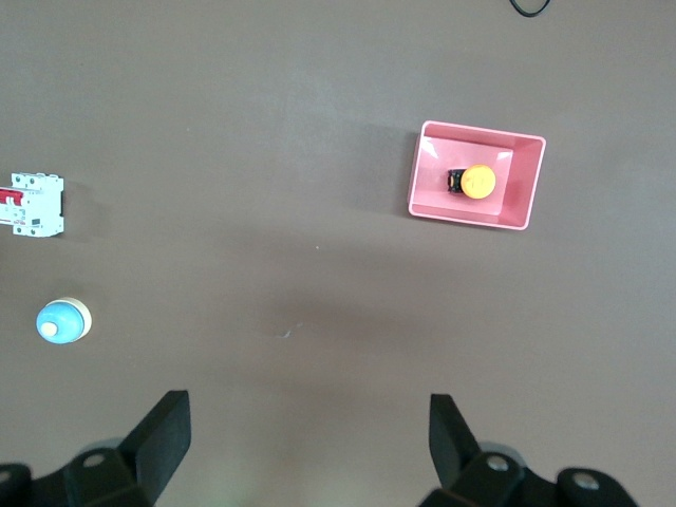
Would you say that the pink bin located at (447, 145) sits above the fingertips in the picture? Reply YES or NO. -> YES.
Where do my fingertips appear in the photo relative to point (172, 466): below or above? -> The fingertips appear above point (172, 466) in the photo.
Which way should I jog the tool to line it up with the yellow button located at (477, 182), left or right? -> I'd say right.
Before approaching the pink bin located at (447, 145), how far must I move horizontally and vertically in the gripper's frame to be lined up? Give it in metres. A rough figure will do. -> Aligning the claw with the pink bin located at (447, 145) in the tool frame takes 0.15 metres to the right and 0.16 metres up.
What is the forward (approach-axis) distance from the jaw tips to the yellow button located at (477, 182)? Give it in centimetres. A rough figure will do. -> The yellow button located at (477, 182) is 31 centimetres ahead.
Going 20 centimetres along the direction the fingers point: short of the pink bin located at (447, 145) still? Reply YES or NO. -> YES.
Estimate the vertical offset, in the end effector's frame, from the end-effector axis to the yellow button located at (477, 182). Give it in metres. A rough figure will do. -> The TCP, moving up or down in gripper coordinates to center on the yellow button located at (477, 182), needs to go 0.11 metres up.
